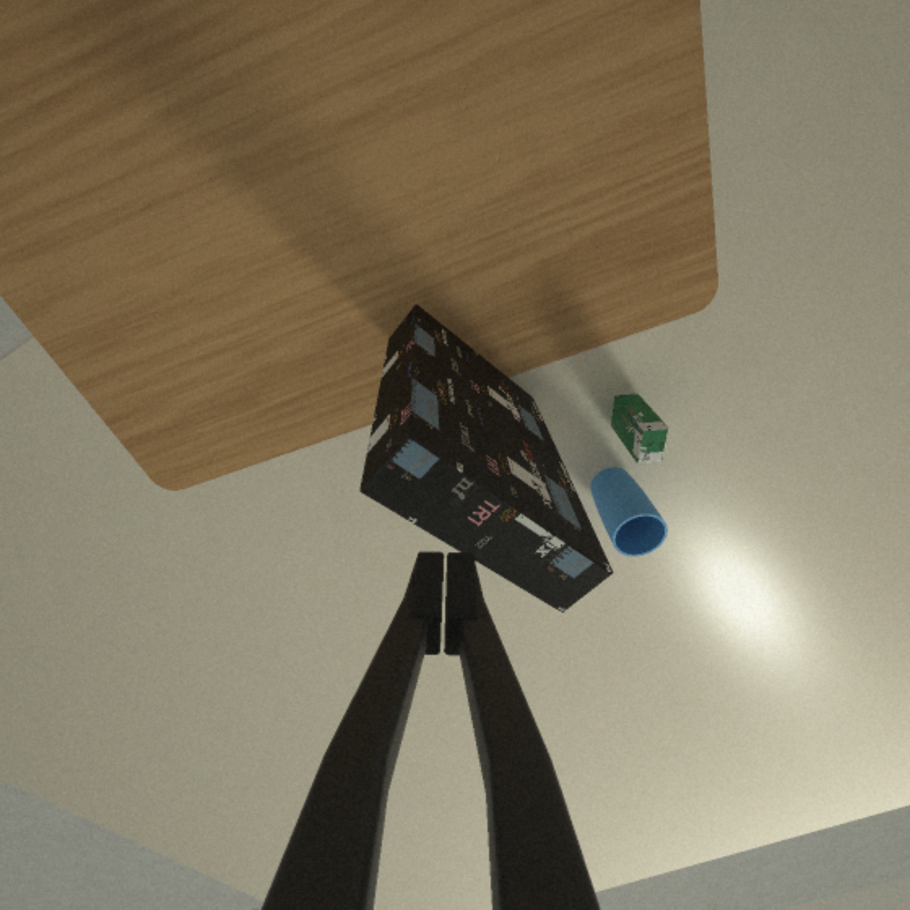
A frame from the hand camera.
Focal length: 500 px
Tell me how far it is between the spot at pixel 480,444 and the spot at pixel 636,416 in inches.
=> 6.2in.
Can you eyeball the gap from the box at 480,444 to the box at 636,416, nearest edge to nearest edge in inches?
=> 2.2in.
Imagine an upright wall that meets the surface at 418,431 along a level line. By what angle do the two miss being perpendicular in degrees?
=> 89°.
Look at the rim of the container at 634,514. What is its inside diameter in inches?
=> 1.3in.
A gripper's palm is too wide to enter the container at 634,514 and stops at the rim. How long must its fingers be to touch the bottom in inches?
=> 2.2in.
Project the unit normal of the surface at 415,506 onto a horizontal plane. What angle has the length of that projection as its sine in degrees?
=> 0°.
